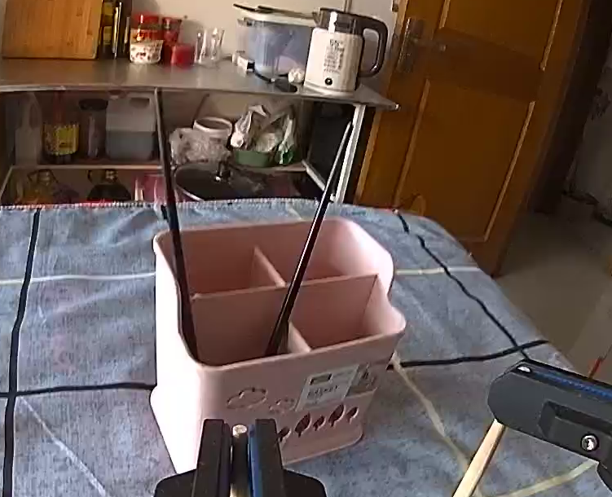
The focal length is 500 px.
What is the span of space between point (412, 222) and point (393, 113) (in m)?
0.919

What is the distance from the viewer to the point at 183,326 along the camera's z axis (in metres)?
0.270

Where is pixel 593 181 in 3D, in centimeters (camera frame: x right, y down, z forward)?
(217.5, -55.4, 331.6)

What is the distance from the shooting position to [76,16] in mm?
1299

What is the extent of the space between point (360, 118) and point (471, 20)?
544 millimetres

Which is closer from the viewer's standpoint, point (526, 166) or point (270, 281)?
point (270, 281)

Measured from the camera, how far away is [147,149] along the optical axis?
5.042ft

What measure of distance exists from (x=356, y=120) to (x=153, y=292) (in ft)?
3.507

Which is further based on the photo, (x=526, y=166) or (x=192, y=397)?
(x=526, y=166)

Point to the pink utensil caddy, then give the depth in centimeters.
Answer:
(235, 397), 27.2 centimeters

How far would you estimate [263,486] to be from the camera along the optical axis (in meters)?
0.088

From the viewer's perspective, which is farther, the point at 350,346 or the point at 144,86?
the point at 144,86

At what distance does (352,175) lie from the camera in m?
1.613

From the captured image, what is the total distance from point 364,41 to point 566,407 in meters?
1.332

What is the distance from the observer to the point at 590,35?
2.679 meters

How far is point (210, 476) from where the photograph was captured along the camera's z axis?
9.0 centimetres

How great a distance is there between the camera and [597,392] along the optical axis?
0.447 ft

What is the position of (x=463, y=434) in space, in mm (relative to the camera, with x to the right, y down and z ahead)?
(135, 151, 385)
